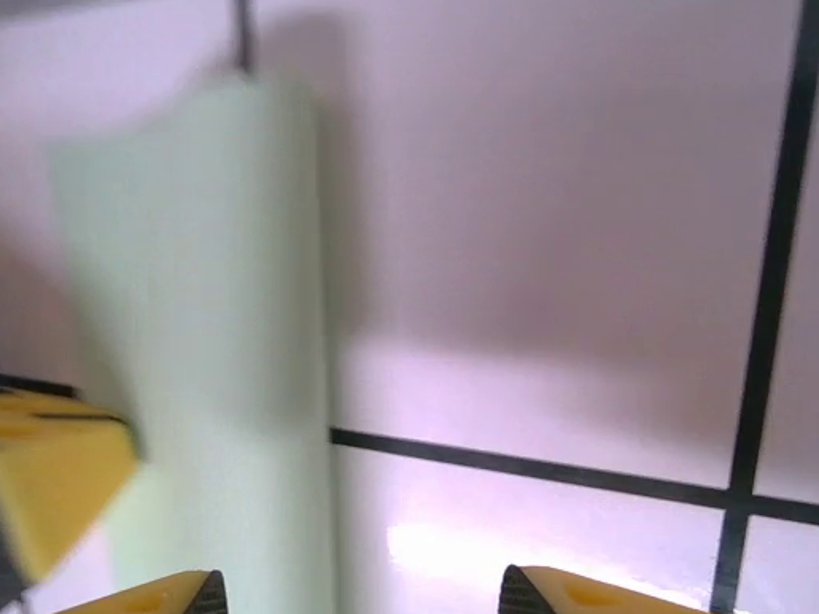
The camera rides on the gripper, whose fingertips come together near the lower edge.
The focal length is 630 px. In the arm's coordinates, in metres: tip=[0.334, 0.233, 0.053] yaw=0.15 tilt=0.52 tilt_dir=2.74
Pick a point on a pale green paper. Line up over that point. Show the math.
Pale green paper: at (190, 210)
Where the gripper would land: (457, 491)
Gap right in the image ~ -0.064 m
Gap up in the image ~ 0.060 m
Image right, in the arm's axes = (cos(yaw), sin(yaw)) = (cos(0.15), sin(0.15)) = (0.989, 0.149)
Image up, in the arm's axes = (-sin(yaw), cos(yaw)) = (-0.149, 0.989)
Move = gap right * image right + gap up * image up = -0.064 * (0.989, 0.149) + 0.060 * (-0.149, 0.989) = (-0.072, 0.050) m
Goal = tip + move = (0.334, 0.233) + (-0.072, 0.050) = (0.262, 0.283) m
Distance to move = sqrt((-0.072)**2 + 0.050**2) = 0.088 m
Already lined up (within 0.02 m)? 0.088 >= 0.02, so no
